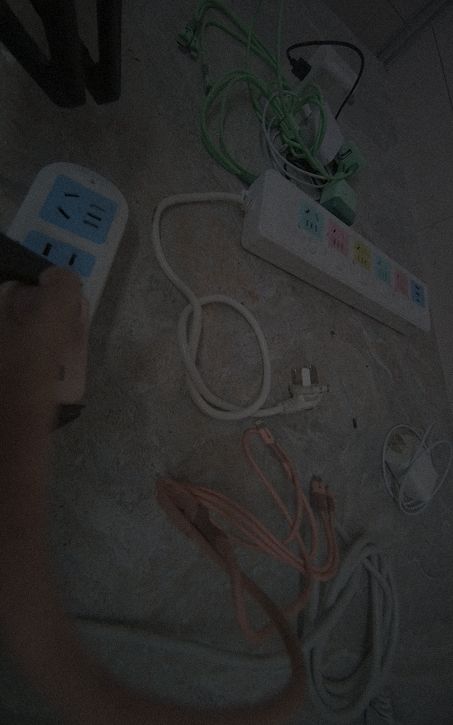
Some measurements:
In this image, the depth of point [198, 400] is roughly 0.188 meters.
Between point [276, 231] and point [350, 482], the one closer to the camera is point [276, 231].
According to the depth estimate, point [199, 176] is 0.243 meters from the camera.
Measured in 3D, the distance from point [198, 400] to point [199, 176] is 0.211 meters.
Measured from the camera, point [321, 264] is 0.262 meters away.
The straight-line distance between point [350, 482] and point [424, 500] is 0.105 meters.
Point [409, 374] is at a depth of 0.377 meters.
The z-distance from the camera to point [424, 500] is 0.303 meters.
